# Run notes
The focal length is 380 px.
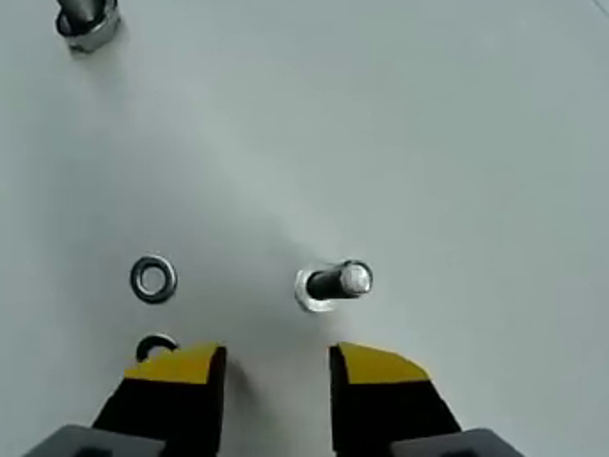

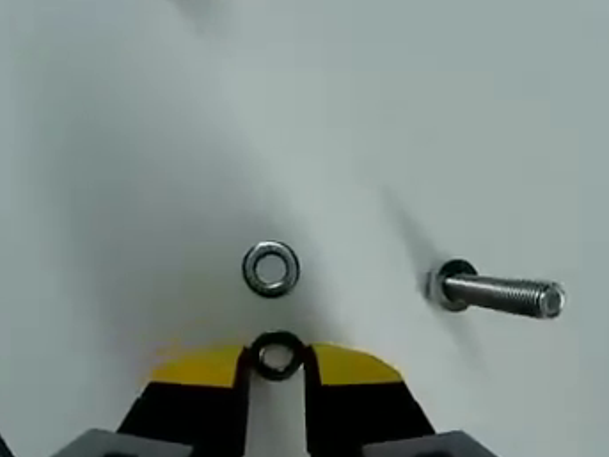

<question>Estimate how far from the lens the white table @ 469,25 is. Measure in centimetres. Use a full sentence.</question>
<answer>In this image, the depth of the white table @ 469,25 is roughly 14.6 cm.</answer>
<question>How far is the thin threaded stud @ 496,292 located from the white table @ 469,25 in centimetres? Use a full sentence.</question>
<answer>The distance from the thin threaded stud @ 496,292 to the white table @ 469,25 is 12.4 cm.</answer>
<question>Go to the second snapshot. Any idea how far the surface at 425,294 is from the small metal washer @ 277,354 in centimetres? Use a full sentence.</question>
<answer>Taking depth into account, the surface at 425,294 and the small metal washer @ 277,354 are 5.8 cm apart.</answer>
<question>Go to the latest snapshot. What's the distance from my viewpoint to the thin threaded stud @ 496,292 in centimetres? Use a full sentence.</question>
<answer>The depth at the thin threaded stud @ 496,292 is 9.7 cm.</answer>
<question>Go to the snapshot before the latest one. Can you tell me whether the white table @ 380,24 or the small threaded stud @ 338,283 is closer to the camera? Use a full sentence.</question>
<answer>Between the small threaded stud @ 338,283 and the white table @ 380,24, the nearer to the camera turns out to be the small threaded stud.</answer>
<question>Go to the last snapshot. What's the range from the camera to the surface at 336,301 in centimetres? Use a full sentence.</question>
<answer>Seen from the camera, the surface at 336,301 lies at a depth of 13.2 cm.</answer>
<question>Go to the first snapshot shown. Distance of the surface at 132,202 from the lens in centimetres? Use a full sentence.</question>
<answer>The surface at 132,202 sits 14.7 cm from the camera.</answer>
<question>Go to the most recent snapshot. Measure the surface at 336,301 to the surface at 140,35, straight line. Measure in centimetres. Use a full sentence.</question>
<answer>The straight-line distance between the surface at 336,301 and the surface at 140,35 is 13.1 cm.</answer>
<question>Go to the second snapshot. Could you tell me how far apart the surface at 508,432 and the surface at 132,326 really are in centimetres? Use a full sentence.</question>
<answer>The Euclidean distance from the surface at 508,432 to the surface at 132,326 measures 16.9 cm.</answer>
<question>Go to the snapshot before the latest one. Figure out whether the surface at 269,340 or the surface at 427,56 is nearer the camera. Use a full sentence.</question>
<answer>In the comparison between the surface at 427,56 and the surface at 269,340, the closer to the camera is the surface at 269,340.</answer>
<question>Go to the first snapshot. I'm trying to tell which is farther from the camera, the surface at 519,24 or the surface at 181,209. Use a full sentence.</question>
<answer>Of the surface at 519,24 and the surface at 181,209, the one sitting further away is the surface at 519,24.</answer>
